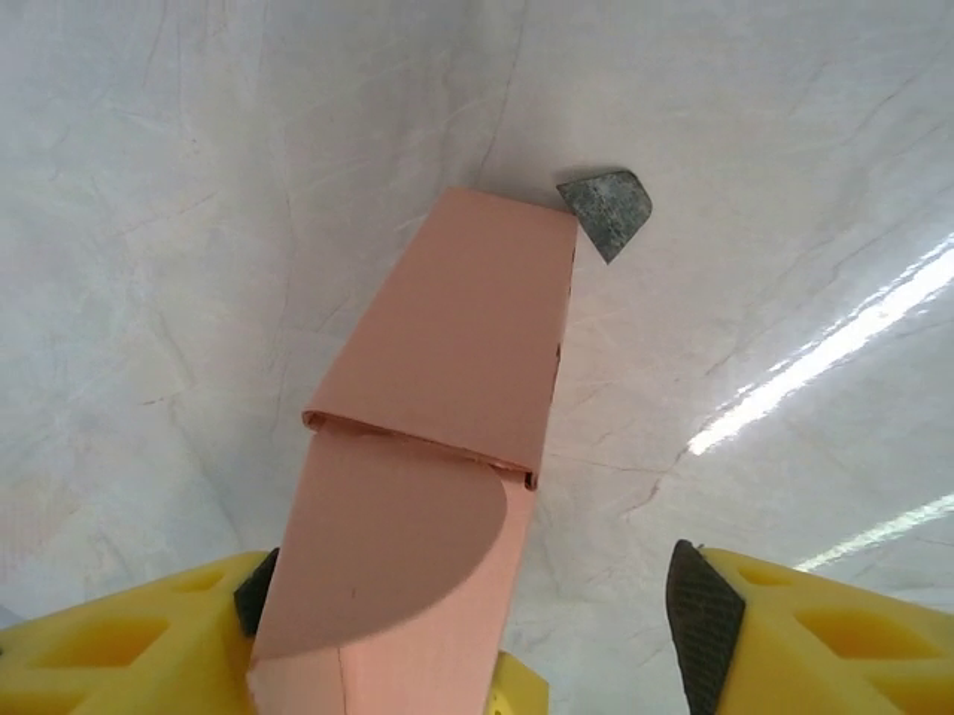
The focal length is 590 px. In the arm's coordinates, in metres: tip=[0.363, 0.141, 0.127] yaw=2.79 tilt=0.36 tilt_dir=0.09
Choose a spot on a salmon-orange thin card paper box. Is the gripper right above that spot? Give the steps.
Salmon-orange thin card paper box: pixel (385, 614)
Going straight down, the gripper lands at: (595, 268)
Offset right in the picture ≈ -0.008 m
Offset up in the picture ≈ 0.010 m (as if seen from straight overhead; perspective puts the point's pixel below the landing spot)
Picture right, in the arm's axes = (cos(yaw), sin(yaw)) = (cos(2.79), sin(2.79)) = (-0.939, 0.344)
Picture up, in the arm's axes = (-sin(yaw), cos(yaw)) = (-0.344, -0.939)
Move = offset right × picture right + offset up × picture up = -0.008 × (-0.939, 0.344) + 0.010 × (-0.344, -0.939) = (0.004, -0.012) m
New position = tip + move = (0.363, 0.141) + (0.004, -0.012) = (0.367, 0.129) m
Length of the move = √(0.004² + (-0.012)²) = 0.013 m
Lined up (within 0.02 m)? 0.013 < 0.02, so yes
